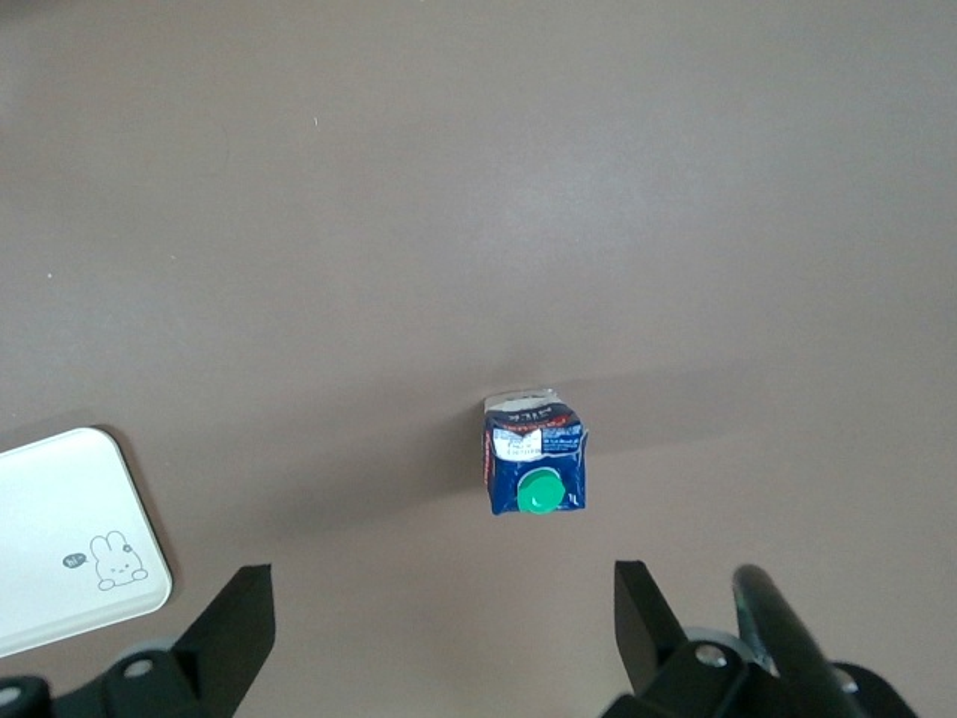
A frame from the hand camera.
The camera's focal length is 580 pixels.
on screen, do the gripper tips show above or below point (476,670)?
above
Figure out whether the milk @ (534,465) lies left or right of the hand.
right
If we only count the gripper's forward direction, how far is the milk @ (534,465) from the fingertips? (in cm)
25.1
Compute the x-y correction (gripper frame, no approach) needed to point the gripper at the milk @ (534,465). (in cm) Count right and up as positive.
[5.1, -4.5]
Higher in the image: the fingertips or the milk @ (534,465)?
the milk @ (534,465)
